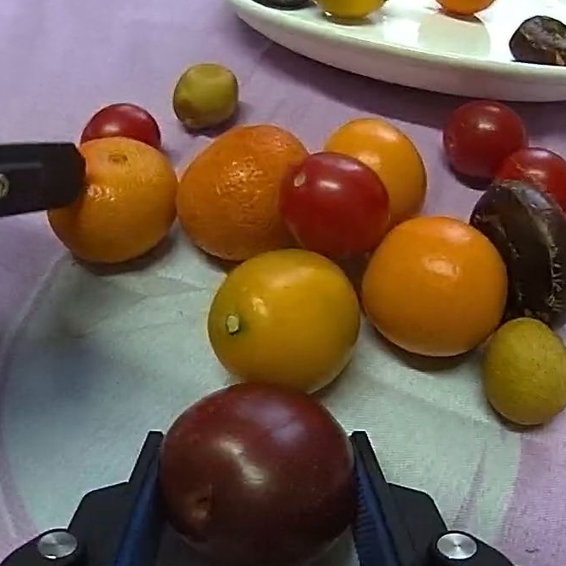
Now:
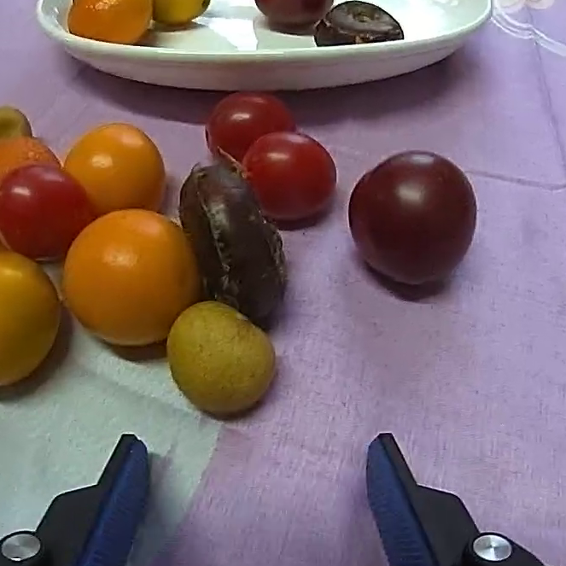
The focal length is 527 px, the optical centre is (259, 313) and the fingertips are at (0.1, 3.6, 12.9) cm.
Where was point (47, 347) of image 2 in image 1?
[348, 357]
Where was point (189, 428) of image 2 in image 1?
[493, 439]
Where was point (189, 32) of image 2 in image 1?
[364, 27]
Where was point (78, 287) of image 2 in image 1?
[386, 294]
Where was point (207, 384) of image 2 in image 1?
[539, 401]
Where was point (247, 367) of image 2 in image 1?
out of view
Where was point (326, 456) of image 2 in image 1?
out of view
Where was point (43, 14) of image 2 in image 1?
out of view
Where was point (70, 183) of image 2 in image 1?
[372, 180]
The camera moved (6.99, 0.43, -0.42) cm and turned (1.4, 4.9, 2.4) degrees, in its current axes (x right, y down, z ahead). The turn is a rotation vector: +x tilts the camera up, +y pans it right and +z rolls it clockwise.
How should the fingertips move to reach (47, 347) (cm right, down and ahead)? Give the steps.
In image 1: (348, 357)
Lens distortion: large, but it mostly cancels out here
Corrected for the turn = (348, 357) rotated by (-1.4, -4.9, -2.4) degrees = (304, 367)
Parallax in x = 304 - 47 = 257 px
Pixels from centre = 304 - 259 = 45 px
Depth = (focal length * move right - pixels from centre * move ahead) / parallax = (527 * 6.99 - 45 * (-0.42)) / 257 = (3683.73 - (-18.9)) / 257 = 3702.63 / 257 = 14.4 cm
Right of the camera ~ -6.1 cm
Down from the camera ~ 1.0 cm
From the fingertips = (right, down, depth) - fingertips = (-6.1, 1.0, 14.4) - (0.1, 3.6, 12.9) = (-6.2, -2.6, 1.5) cm
If I closed now, would that point be between the fingertips? no
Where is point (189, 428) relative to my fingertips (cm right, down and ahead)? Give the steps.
In image 1: (493, 439)
Lens distortion: too large to triangulate
Estimated depth ~ 13.4 cm
Right of the camera = (x - centre x) * depth / focal length = (189 - 259) * 13.4 / 527 = -1.8 cm
Down from the camera = (y - centre y) * depth / focal length = (428 - 313) * 13.4 / 527 = 2.9 cm
From the fingertips = (right, down, depth) - fingertips = (-1.8, 2.9, 13.4) - (0.1, 3.6, 12.9) = (-1.9, -0.7, 0.5) cm
If I closed now, would that point be between the fingertips? maybe
